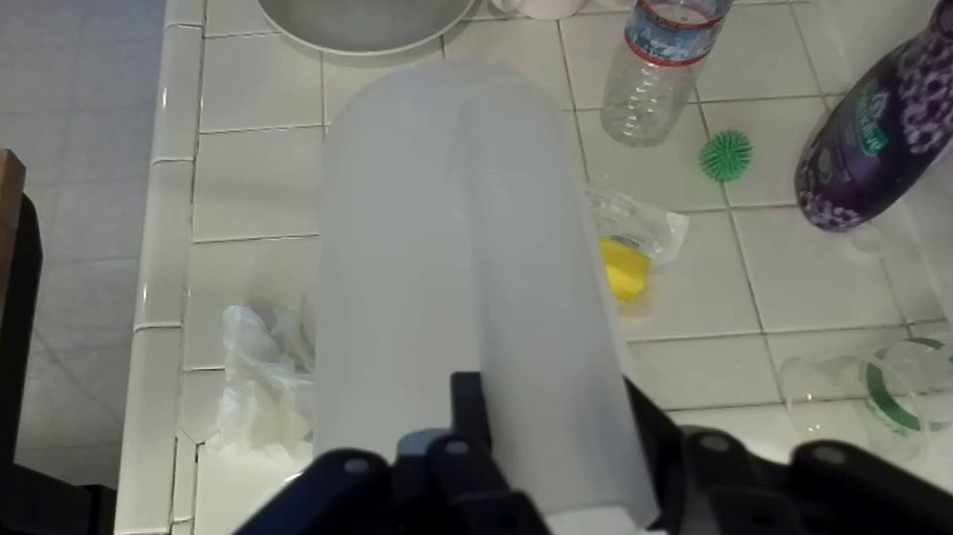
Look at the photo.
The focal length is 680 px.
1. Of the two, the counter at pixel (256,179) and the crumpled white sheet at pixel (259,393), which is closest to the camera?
the crumpled white sheet
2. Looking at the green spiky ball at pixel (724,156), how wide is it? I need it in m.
0.040m
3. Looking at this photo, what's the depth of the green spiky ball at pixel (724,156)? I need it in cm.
55.4cm
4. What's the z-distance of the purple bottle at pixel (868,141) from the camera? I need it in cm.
46.9cm
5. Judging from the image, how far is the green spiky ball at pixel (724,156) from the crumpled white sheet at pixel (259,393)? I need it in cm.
41.2cm
